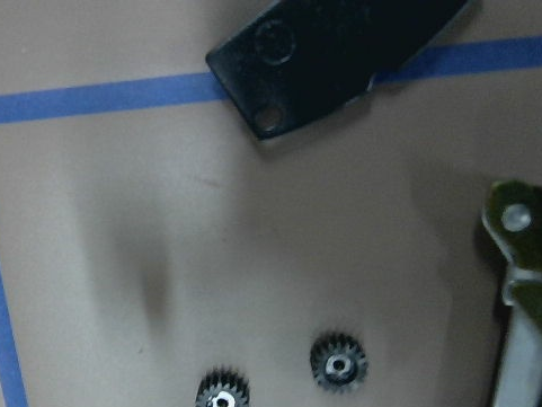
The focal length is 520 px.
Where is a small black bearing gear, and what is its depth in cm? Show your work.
Position in the image: (338, 361)
Opposite edges: (338, 334), (338, 391)
Span in the image = 391 - 334 = 57 px
Real span ≈ 2.3 cm
Depth = focal length · real span / span in the image = 520 · 2.3 / 57 = 21.0 cm
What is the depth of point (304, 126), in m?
0.178
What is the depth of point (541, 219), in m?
0.168
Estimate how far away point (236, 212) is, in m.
0.196
